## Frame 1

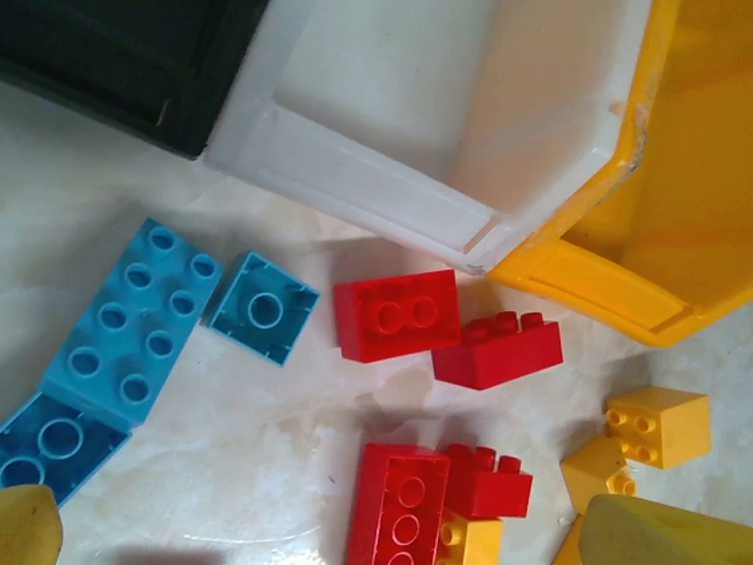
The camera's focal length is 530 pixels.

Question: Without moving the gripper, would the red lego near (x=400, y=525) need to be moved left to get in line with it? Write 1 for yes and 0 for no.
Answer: 1

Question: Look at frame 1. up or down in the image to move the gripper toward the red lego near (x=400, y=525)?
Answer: down

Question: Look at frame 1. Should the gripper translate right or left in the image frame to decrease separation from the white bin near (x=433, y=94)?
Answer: right

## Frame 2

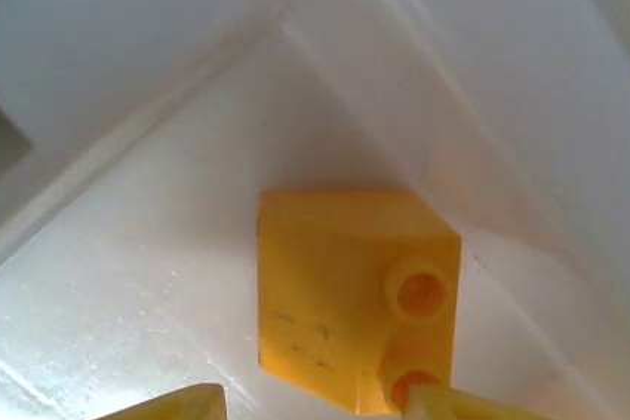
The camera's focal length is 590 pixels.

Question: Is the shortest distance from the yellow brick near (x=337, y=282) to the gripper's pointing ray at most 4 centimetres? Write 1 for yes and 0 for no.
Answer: 1

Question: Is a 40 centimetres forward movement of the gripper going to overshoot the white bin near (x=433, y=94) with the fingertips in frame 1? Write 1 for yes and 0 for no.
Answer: 1

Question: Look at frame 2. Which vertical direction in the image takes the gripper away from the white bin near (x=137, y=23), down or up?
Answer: down

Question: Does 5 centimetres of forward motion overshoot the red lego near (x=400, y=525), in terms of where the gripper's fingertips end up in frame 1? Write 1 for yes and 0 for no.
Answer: 0

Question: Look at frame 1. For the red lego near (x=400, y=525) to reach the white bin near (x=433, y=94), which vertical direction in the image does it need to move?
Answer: up

